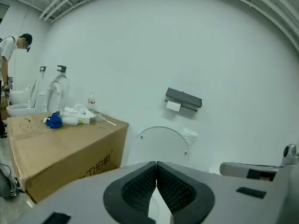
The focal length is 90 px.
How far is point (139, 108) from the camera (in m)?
0.808
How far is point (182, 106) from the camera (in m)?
0.725
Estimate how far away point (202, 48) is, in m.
0.617
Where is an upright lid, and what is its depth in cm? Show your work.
Location: (162, 145)
Opposite edges: (132, 146), (187, 144)
Size in the image = √((187 - 132)² + (146 - 144)²) = 55 px
Physical size ≈ 33.0 cm
Distance from the camera = focal length · physical size / size in the image = 90 · 33.0 / 55 = 54.0 cm
